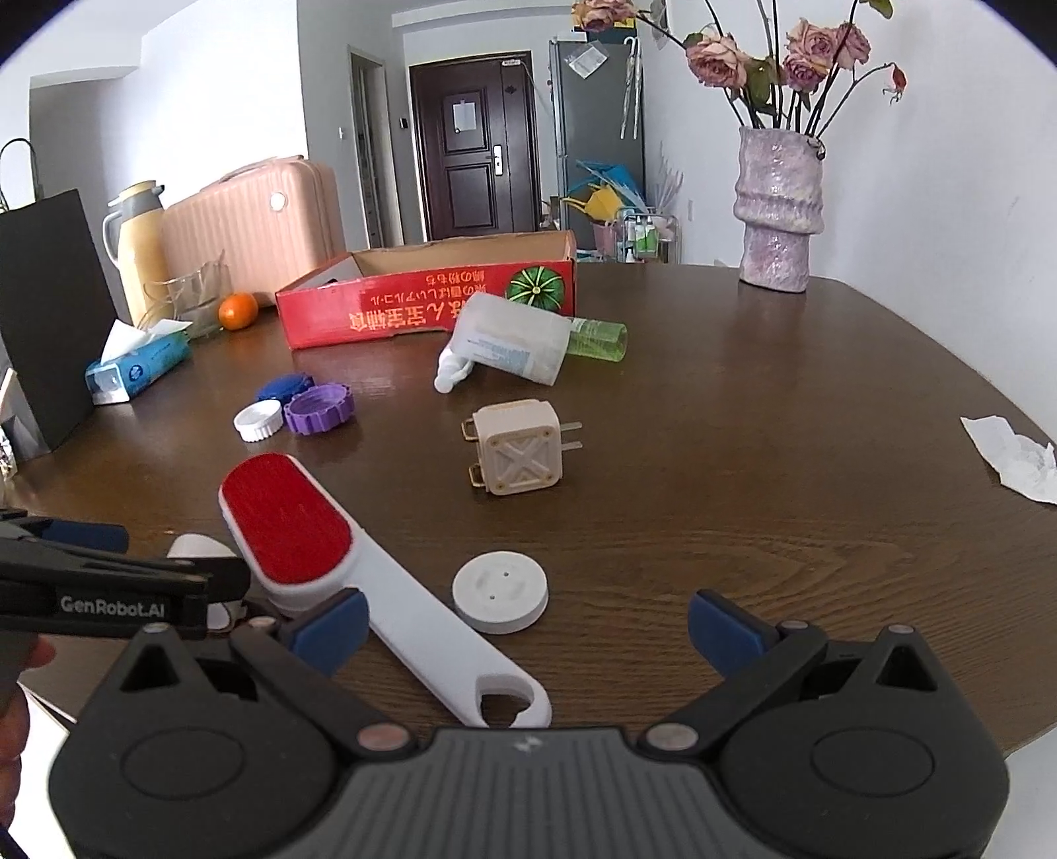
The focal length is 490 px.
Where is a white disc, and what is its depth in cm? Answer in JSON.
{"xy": [499, 591], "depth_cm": 20.4}
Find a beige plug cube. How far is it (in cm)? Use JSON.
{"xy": [521, 450], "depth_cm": 25.6}
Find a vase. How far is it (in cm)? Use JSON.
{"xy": [780, 211], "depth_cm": 53.5}
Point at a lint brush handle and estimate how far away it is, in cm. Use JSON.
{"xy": [430, 634], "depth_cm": 17.1}
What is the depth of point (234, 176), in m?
0.618
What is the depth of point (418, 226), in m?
4.372
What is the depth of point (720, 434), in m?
0.308
